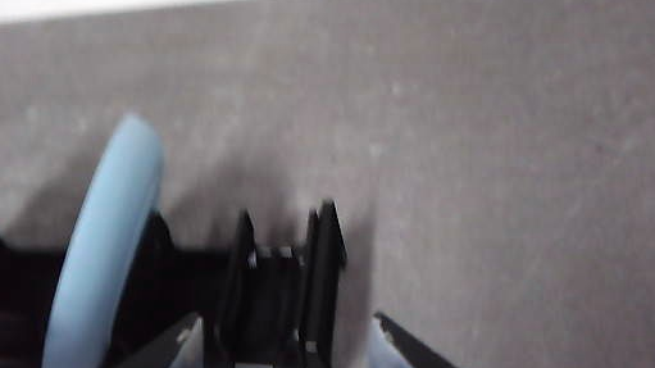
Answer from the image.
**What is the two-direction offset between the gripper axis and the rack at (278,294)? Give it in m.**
left: 0.006 metres; down: 0.152 metres

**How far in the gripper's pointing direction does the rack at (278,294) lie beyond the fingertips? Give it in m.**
about 0.290 metres

